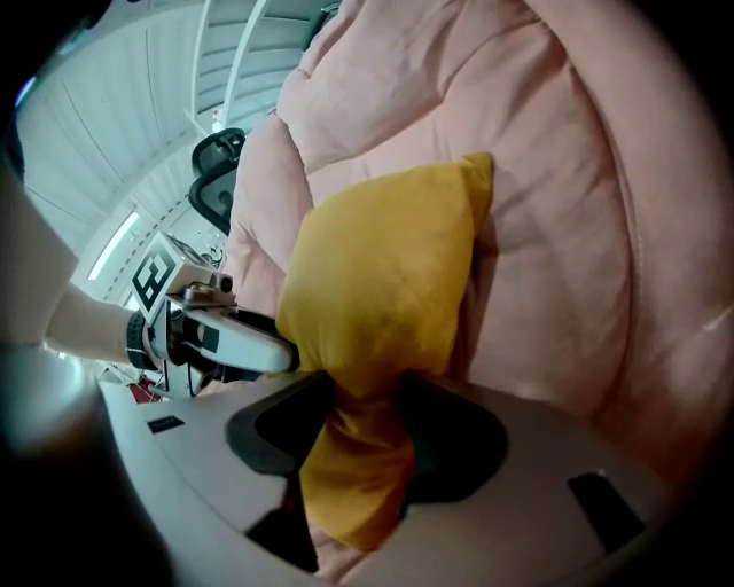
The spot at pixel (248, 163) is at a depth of 0.25 m.
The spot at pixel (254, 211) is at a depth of 0.26 m.
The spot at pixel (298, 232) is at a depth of 0.26 m.
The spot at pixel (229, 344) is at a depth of 0.10 m.
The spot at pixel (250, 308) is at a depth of 0.24 m.
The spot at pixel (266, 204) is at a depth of 0.26 m.
